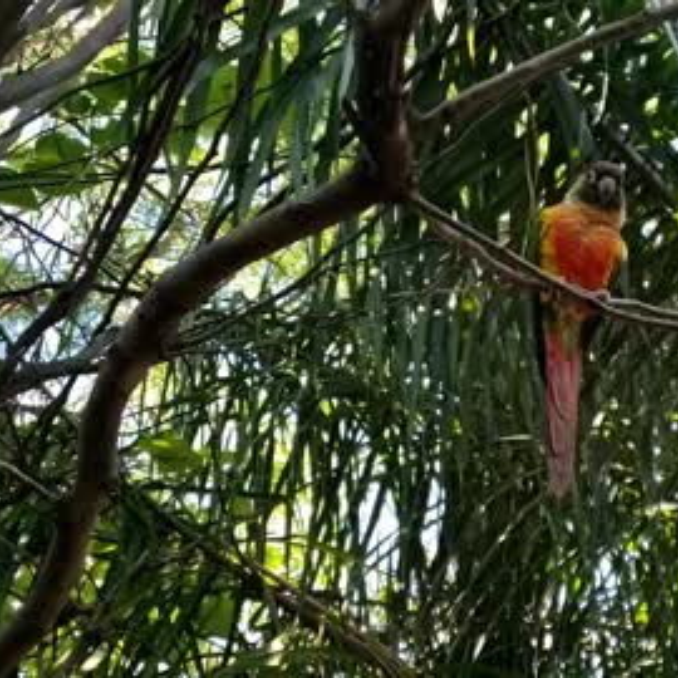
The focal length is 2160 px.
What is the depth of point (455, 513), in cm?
162.0
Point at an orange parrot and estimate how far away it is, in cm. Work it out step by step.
Position in the image: (566, 320)
Opposite edges: (551, 493), (593, 164)
Apparent span = sqrt((593 - 551)**2 + (493 - 164)**2) = 332 px
True span ~ 24.5 cm
Distance = focal length * true span / apparent span = 2160 * 24.5 / 332 = 159.4 cm
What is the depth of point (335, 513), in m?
1.58
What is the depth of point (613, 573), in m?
1.61
